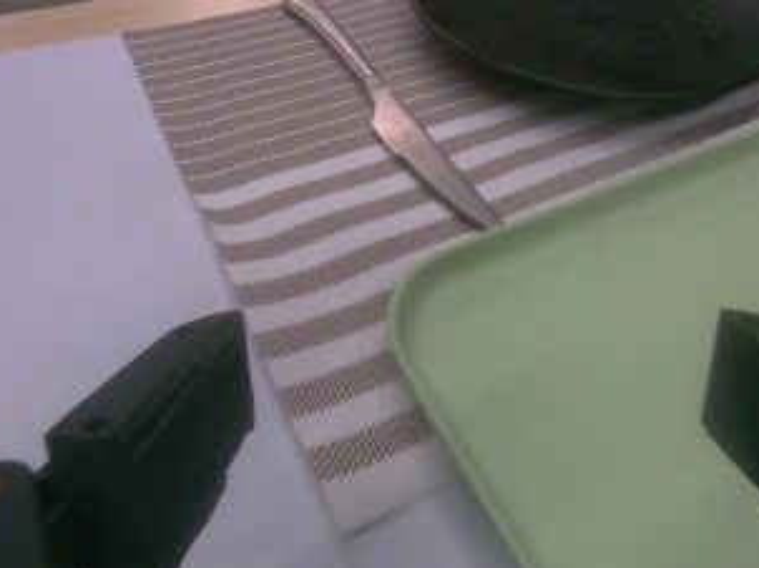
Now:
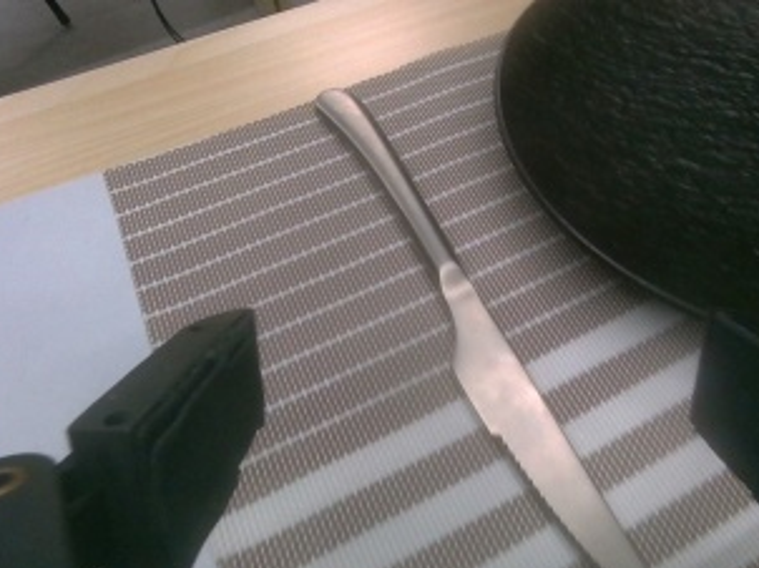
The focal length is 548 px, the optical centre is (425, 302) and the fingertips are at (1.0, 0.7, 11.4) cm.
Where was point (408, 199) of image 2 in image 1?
[346, 47]
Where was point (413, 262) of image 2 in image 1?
[357, 94]
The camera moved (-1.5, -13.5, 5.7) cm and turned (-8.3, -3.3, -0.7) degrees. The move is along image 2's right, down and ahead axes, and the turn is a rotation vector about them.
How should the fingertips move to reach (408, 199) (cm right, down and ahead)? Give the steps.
In image 1: (346, 47)
Lens distortion: small
With the camera's turn undone = (346, 47) rotated by (8.3, 3.3, 0.7) degrees = (377, -56)
Disparity in y = -56 - 199 = -255 px
Pixels from centre = -56 - 302 = -358 px
Depth = (focal length * move down - pixels from centre * move ahead) / disparity = (548 * (-13.5) - (-358) * 5.7) / (-255) = (-7398 - (-2040.6)) / (-255) = -5357.4 / (-255) = 21.0 cm
Right of the camera = (x - centre x) * depth / focal length = (408 - 425) * 21.0 / 548 = -0.7 cm
Down from the camera = (y - centre y) * depth / focal length = (199 - 302) * 21.0 / 548 = -3.9 cm
Offset = (right, down, depth) - fingertips = (-0.7, -3.9, 21.0) - (1.0, 0.7, 11.4) = (-1.7, -4.6, 9.6) cm
Is that point where the fingertips would close? no
